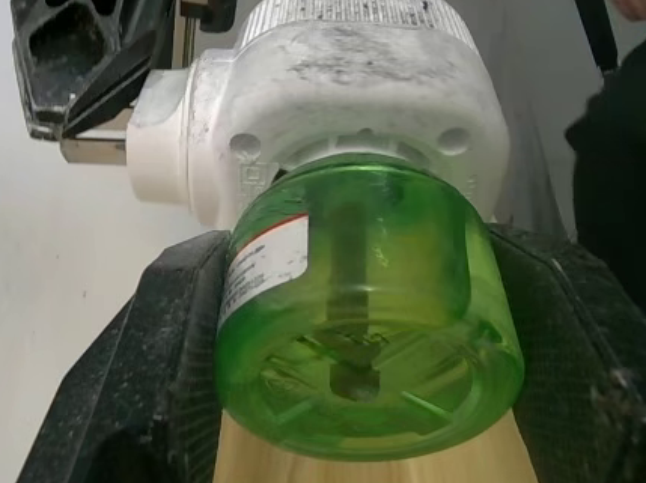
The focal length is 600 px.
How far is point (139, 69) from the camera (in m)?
0.115
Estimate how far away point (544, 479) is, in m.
0.074
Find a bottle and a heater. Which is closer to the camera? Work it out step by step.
Bottle: at (354, 318), depth ~ 6.7 cm
Heater: at (339, 78), depth ~ 9.2 cm
Compare the depths: 6.7 < 9.2
Closer: bottle
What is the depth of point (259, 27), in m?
0.109
